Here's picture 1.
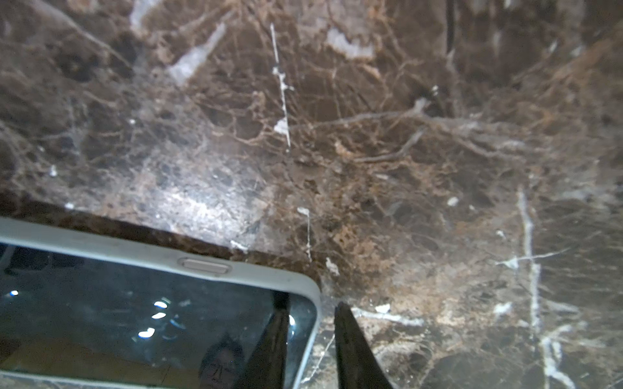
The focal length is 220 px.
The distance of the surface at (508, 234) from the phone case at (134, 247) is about 0.158 meters.
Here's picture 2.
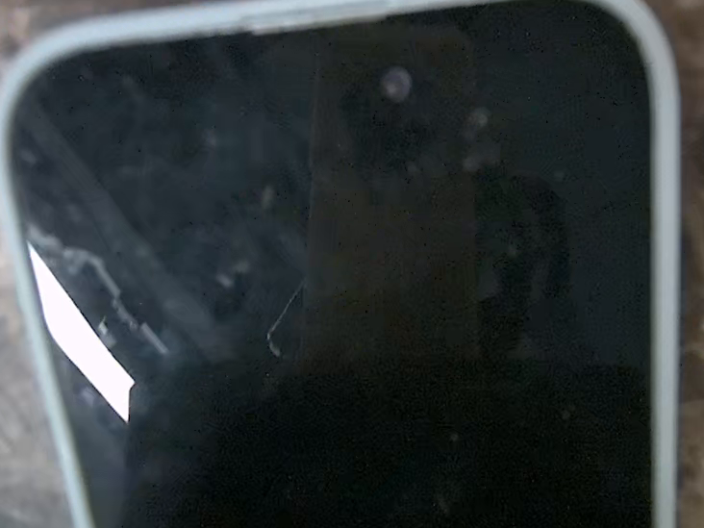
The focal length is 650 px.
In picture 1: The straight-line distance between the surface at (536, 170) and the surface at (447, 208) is 0.036 meters.
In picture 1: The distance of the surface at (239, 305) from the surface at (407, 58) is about 0.114 meters.
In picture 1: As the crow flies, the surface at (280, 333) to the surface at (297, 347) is 0.042 meters.
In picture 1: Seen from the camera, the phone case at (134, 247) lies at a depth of 0.087 meters.
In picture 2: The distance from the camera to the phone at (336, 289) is 0.082 meters.
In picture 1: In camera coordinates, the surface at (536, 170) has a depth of 0.085 meters.
